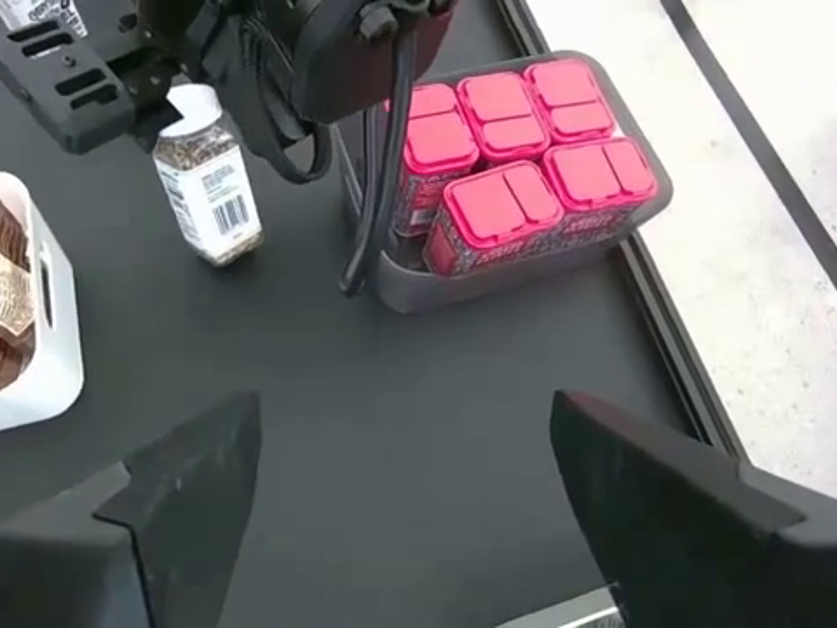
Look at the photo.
**Question:** If a hand at the photo's centre retreats from the white-capped jar at pixel 199,157, does it go left or right?
**Answer:** right

**Question:** If this photo were rotated a quarter turn anticlockwise, which part would the white cap at pixel 196,102 end up in, top or bottom?
**Answer:** bottom

**Question:** Suppose a check flags an error unless the white-capped jar at pixel 199,157 sits right of the gripper from the camera's view. Would the check pass?
**Answer:** no

